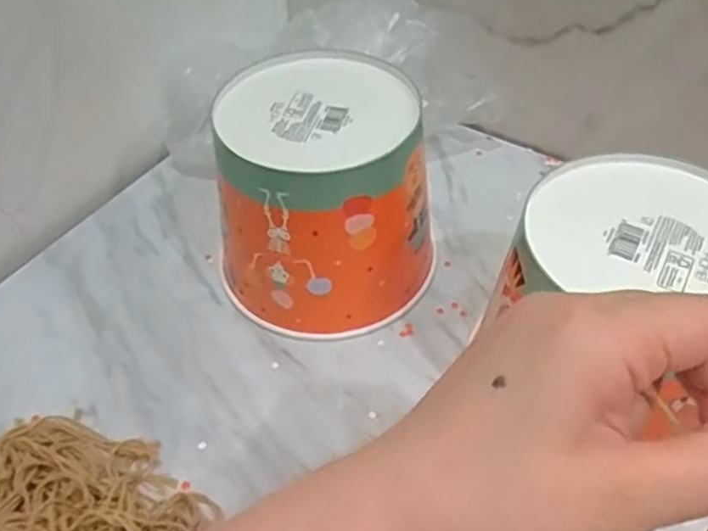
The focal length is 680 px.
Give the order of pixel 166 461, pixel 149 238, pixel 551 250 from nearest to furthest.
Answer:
pixel 551 250 < pixel 166 461 < pixel 149 238

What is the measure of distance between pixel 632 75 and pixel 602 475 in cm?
41.3

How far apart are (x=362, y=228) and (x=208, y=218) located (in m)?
0.177

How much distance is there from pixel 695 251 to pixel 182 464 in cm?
31.3

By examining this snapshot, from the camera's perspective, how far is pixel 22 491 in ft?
1.241

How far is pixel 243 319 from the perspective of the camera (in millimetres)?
478

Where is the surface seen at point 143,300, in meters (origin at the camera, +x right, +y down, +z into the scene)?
(-0.152, 0.025, 0.492)

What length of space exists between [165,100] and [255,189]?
21.8cm

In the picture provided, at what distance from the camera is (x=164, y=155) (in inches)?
23.45

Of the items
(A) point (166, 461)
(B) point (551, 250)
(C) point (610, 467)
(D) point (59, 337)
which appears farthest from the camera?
(D) point (59, 337)

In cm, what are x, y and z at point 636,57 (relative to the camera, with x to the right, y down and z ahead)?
(21.0, -15.5, 50.1)

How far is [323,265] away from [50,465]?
0.644 feet

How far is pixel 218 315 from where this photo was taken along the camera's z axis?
1.584ft

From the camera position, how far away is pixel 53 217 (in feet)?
1.795

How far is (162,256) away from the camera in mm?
518

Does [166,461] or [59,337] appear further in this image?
[59,337]

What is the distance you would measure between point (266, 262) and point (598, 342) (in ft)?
0.909

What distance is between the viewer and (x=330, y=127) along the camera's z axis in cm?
42.2

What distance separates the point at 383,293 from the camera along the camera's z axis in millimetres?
458

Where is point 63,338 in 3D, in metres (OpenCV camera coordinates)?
(-0.203, 0.051, 0.474)

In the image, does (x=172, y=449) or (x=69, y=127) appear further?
(x=69, y=127)

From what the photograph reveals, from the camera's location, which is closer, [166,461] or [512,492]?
[512,492]

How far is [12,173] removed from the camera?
1.620ft
